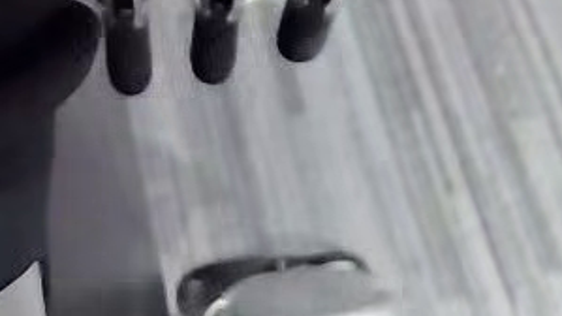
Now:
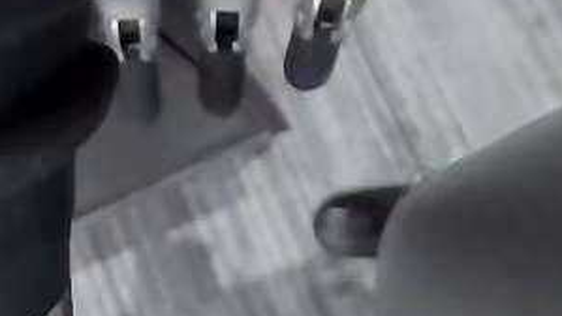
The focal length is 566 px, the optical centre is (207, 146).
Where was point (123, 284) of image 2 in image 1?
out of view
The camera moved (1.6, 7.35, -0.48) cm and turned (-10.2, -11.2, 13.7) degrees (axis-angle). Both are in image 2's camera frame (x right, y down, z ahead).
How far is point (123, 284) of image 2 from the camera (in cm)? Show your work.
Same point in image 1: out of view, so can't triangulate
Depth: about 64.8 cm
